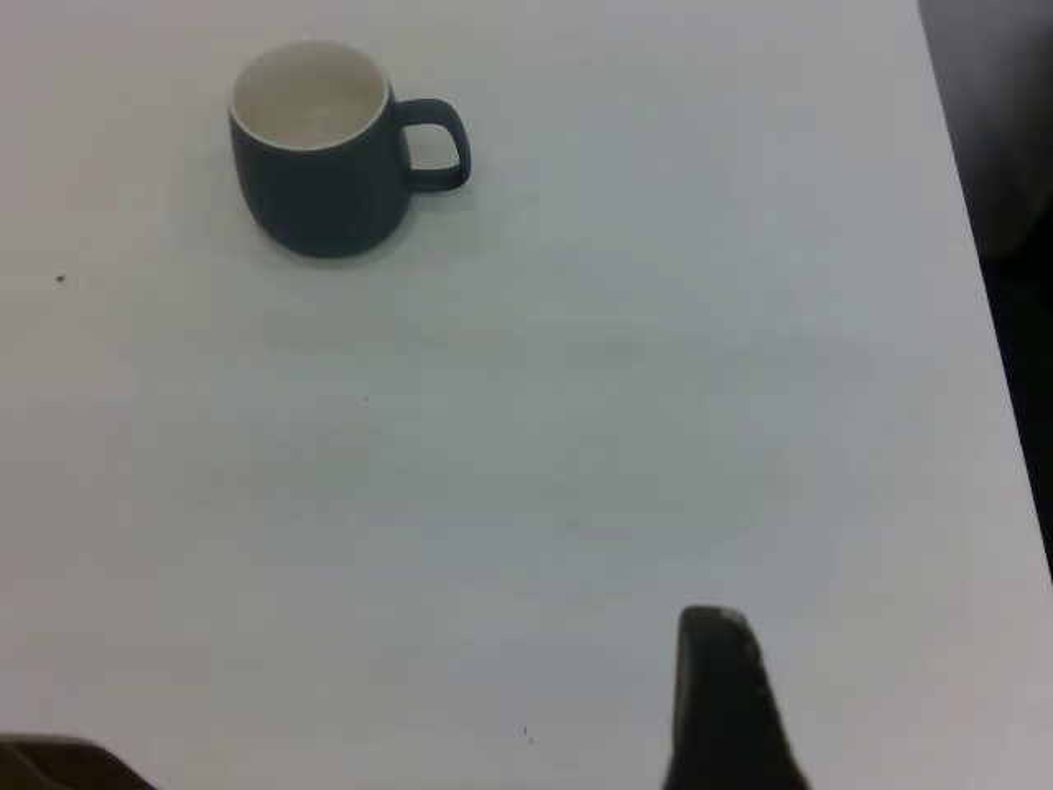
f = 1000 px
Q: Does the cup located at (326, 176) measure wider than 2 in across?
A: yes
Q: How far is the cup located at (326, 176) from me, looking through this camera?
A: 19.9 in
